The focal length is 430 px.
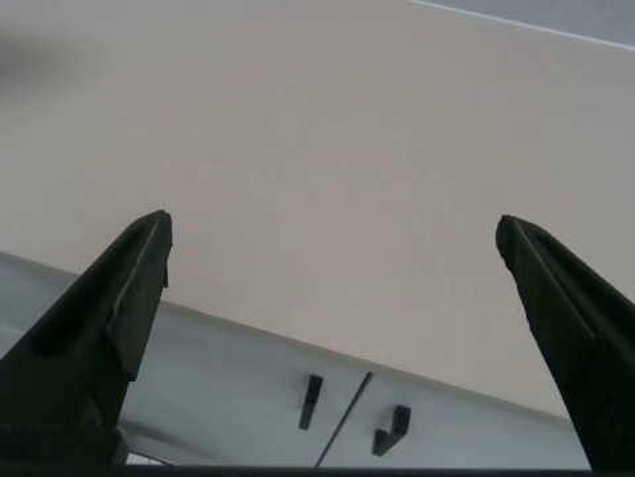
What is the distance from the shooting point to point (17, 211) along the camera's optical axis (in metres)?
0.356

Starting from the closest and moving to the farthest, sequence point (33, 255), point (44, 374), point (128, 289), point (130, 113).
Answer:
point (44, 374) → point (128, 289) → point (33, 255) → point (130, 113)

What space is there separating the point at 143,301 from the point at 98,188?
327 millimetres

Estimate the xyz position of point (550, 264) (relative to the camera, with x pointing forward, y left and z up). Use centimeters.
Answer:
(10.0, -5.3, -0.6)

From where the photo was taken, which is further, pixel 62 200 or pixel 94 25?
pixel 94 25

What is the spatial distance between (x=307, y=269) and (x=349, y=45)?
0.347 meters

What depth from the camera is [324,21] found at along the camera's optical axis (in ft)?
1.929

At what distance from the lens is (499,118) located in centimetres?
50.1

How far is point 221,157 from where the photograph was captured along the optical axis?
0.415m

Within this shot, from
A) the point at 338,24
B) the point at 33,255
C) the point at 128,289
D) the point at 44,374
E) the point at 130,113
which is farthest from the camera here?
the point at 338,24

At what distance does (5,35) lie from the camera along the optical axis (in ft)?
1.619

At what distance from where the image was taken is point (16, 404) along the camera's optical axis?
62mm

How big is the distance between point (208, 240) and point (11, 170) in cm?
19.7

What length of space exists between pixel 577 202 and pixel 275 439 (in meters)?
0.476

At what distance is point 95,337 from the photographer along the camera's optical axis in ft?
0.250

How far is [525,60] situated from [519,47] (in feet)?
0.114

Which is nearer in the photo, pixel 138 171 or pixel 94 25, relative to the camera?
pixel 138 171

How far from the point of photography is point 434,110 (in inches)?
19.52

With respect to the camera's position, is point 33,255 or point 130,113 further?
point 130,113

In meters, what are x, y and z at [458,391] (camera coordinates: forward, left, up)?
(0.318, -0.103, -0.112)

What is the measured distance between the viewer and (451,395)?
1.078 feet

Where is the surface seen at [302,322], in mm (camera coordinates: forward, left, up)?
(326, 12, -63)

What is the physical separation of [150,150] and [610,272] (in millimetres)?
434
